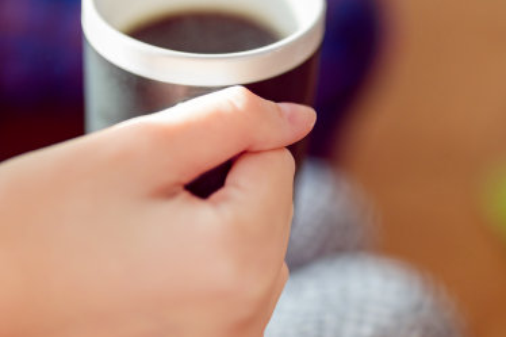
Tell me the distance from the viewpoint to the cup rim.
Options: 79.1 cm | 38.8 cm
38.8 cm

